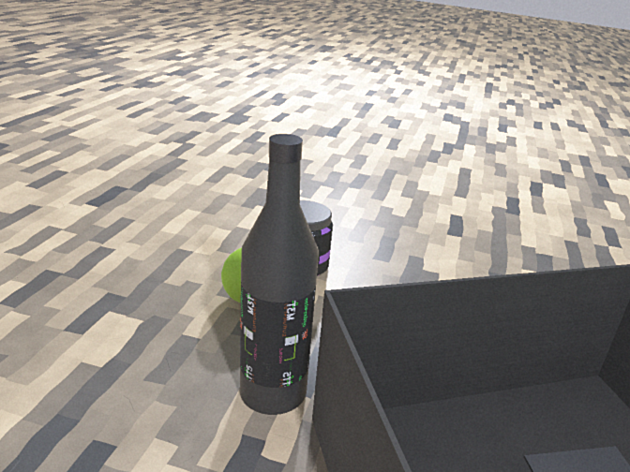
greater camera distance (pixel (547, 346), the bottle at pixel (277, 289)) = pixel (547, 346)
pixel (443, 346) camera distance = 60.5 centimetres
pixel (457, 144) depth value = 146.6 centimetres
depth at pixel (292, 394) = 61.2 centimetres
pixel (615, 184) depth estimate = 130.7 centimetres
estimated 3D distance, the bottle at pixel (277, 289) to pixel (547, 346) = 33.5 centimetres
